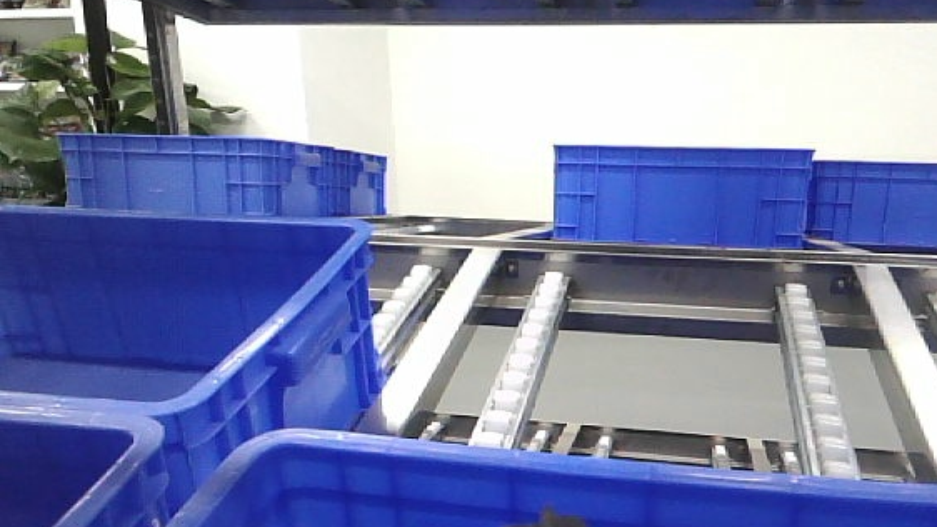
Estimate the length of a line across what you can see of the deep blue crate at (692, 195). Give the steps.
Actual span ~ 42.6 cm
Edges: (556, 194), (806, 199)
Apparent span = sqrt((806 - 556)**2 + (199 - 194)**2) = 250 px
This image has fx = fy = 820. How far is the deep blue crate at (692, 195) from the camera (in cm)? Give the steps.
Depth = focal length * actual span / apparent span = 820 * 42.6 / 250 = 139.7 cm
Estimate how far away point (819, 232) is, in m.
1.734
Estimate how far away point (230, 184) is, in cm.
153.8
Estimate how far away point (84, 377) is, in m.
0.825
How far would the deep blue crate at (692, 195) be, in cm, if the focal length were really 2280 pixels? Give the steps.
Depth = focal length * actual span / apparent span = 2280 * 42.6 / 250 = 388.5 cm
